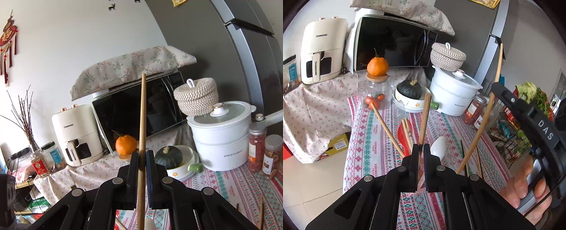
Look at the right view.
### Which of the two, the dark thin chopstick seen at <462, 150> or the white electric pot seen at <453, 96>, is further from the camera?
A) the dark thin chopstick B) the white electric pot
B)

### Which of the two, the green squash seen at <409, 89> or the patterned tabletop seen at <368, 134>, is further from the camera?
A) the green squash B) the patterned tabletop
A)

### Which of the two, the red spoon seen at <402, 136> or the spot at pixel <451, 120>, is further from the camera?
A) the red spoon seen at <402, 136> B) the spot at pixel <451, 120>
B)

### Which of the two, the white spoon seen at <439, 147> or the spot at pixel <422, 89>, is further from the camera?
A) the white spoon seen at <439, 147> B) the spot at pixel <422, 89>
B)

